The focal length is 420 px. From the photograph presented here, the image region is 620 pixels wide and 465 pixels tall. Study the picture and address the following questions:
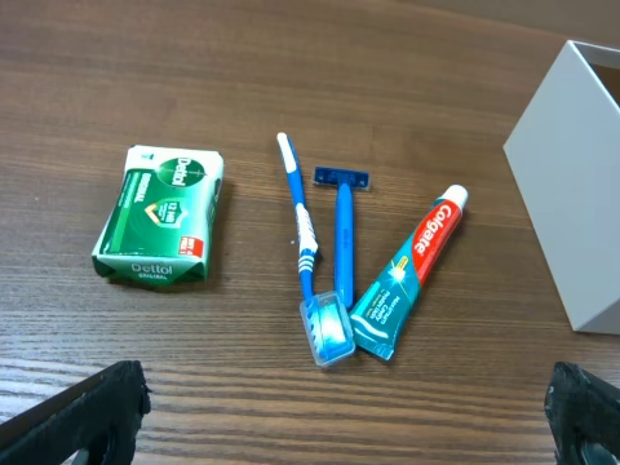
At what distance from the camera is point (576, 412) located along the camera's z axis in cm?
7.8

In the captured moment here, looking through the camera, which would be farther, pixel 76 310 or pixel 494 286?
pixel 494 286

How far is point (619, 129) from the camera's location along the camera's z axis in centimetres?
22.6

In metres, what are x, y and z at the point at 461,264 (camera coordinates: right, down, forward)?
(0.103, 0.021, 0.276)

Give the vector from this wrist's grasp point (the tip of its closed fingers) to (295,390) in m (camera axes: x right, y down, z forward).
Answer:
(-0.015, 0.046, 0.118)

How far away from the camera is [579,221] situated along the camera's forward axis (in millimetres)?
255

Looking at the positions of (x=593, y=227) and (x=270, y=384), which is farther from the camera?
(x=593, y=227)

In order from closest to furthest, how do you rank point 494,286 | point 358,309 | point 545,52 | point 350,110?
point 358,309, point 494,286, point 350,110, point 545,52

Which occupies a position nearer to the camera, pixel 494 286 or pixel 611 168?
pixel 611 168

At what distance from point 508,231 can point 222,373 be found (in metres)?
0.221

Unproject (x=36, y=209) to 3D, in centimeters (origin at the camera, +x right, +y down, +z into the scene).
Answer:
(-16.2, -1.3, 26.5)

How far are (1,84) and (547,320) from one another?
42.1 cm

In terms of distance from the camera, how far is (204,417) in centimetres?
20.1

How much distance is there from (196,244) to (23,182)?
0.430 ft

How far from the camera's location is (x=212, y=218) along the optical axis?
25.2 centimetres

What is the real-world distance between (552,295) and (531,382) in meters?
0.070

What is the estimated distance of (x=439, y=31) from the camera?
1.626 ft

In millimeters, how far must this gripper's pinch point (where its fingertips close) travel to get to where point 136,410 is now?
47

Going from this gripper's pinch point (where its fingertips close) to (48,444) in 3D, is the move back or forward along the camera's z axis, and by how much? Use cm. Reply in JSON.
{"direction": "back", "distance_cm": 2.4}

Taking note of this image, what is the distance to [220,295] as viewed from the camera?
0.242 m

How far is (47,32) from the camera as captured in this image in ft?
1.254

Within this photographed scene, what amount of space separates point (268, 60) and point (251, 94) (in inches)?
2.42

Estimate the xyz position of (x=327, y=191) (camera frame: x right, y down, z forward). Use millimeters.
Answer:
(13, -29, 303)

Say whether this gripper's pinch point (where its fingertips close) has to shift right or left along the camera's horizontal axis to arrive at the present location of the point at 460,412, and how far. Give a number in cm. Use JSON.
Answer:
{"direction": "right", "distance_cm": 7.1}

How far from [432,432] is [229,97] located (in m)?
0.293

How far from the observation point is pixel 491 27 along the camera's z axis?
0.526m

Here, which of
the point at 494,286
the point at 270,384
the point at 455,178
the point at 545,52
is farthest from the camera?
the point at 545,52
